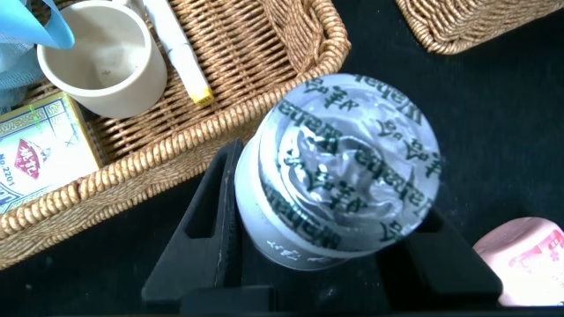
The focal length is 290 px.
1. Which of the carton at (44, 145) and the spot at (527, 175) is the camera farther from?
The spot at (527, 175).
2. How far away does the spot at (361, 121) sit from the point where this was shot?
0.067 m.
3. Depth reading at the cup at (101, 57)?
0.173 m.
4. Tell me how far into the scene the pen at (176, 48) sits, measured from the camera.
0.179 m.
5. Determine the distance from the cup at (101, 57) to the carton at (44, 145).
0.062 m.
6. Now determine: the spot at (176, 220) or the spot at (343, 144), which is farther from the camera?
The spot at (176, 220).
